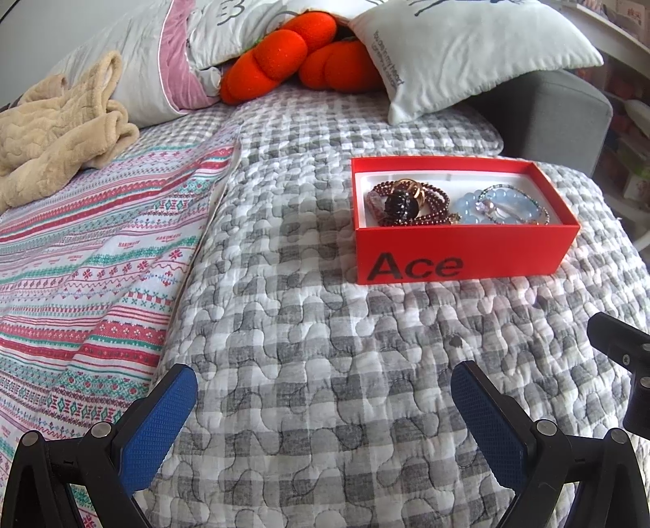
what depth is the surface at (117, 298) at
11.8 inches

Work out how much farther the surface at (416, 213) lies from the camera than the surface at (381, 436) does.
2.1 inches

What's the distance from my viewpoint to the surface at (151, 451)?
2.6 inches

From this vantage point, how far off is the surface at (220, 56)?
25.1 inches

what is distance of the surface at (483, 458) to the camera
5.2 inches

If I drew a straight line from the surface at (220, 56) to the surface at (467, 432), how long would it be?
36.8 inches

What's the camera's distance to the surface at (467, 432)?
5.7 inches

